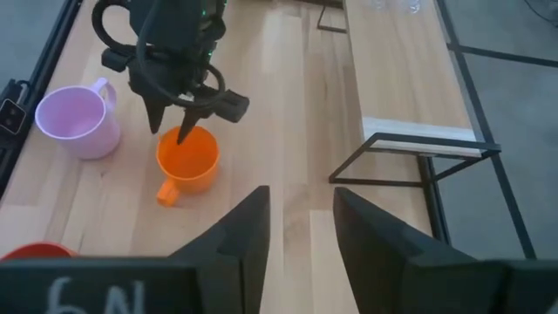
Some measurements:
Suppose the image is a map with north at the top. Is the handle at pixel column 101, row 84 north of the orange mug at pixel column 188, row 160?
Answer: Yes.
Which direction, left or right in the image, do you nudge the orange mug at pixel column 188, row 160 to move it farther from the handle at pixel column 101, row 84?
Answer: Right.
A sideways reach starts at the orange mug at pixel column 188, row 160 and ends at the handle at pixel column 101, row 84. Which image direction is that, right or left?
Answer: Left.
